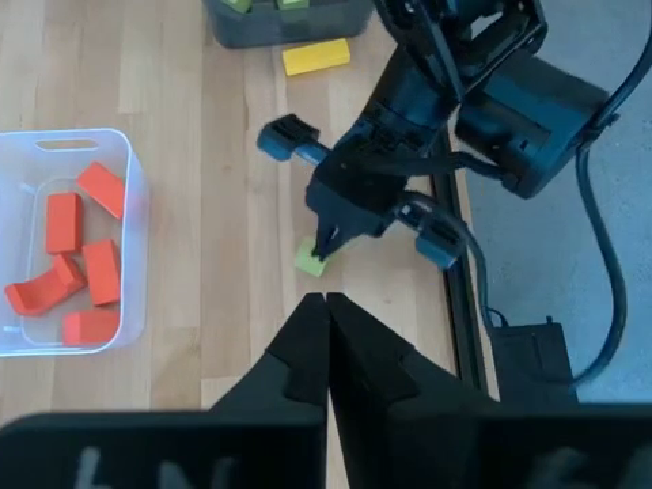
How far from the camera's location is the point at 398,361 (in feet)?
0.232

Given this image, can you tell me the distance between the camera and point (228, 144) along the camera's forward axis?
1.536ft

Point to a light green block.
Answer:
[313,261]

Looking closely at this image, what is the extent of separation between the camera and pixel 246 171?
1.518ft

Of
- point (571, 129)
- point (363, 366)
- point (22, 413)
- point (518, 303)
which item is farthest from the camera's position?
point (518, 303)

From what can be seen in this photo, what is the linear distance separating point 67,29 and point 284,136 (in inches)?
13.78

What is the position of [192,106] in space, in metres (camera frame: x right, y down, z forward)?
(-0.150, -0.154, 0.476)

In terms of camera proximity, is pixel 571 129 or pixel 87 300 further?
pixel 87 300

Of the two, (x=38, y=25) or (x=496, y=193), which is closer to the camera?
(x=38, y=25)

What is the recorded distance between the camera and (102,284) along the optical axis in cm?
40.0

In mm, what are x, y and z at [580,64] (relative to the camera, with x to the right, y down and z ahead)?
(846, -602, 1541)

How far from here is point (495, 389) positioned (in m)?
0.415

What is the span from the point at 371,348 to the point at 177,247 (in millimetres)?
394

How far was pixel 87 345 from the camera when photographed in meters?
0.374

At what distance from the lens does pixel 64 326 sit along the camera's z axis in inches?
15.60

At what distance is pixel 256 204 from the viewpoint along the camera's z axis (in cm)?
45.5

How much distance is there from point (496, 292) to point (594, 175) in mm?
508

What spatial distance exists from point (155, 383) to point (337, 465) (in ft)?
0.607
